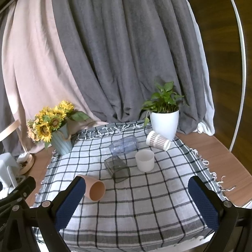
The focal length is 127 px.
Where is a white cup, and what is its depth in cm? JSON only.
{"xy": [144, 160], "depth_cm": 42.9}
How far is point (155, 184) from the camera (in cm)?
40.7
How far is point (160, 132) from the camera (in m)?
0.577
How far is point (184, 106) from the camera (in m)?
0.597
